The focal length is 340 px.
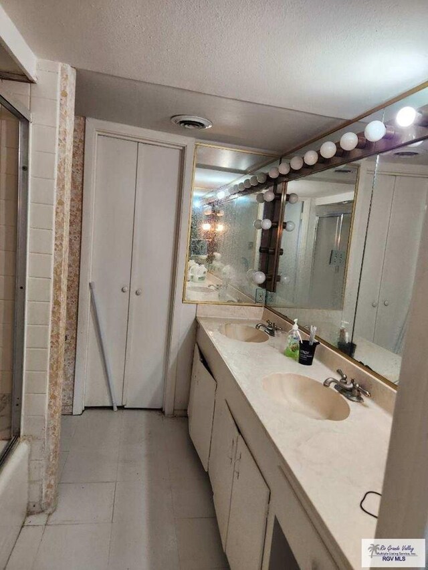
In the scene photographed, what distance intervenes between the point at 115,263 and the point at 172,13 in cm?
169

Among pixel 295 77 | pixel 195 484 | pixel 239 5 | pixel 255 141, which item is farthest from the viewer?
pixel 255 141

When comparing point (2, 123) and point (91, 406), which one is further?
point (91, 406)

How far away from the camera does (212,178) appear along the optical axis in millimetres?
2570

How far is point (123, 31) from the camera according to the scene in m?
1.20

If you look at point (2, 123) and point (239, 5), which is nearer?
point (239, 5)

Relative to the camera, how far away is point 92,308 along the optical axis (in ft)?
8.17

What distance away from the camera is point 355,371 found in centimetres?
154

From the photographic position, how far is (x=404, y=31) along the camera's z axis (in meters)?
1.04

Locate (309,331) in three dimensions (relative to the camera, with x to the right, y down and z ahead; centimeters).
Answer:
(57, 28, 200)

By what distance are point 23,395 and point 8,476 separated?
1.10ft

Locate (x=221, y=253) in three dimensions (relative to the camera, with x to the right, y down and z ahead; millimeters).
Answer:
(56, -250, 2670)

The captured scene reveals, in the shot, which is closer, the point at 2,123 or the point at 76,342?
the point at 2,123

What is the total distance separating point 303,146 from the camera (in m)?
2.25

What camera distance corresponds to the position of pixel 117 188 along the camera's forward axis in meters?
2.42

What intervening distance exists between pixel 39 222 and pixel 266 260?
165 cm

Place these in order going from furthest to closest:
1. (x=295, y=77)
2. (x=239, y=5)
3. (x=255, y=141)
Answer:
(x=255, y=141), (x=295, y=77), (x=239, y=5)

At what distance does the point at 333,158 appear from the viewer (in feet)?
6.14

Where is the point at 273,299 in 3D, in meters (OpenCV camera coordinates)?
(0.46, 0.11, 2.59)

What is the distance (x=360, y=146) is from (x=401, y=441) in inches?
60.6

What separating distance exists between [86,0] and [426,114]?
49.1 inches

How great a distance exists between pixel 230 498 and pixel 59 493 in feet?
3.25

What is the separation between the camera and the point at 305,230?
2.19 metres
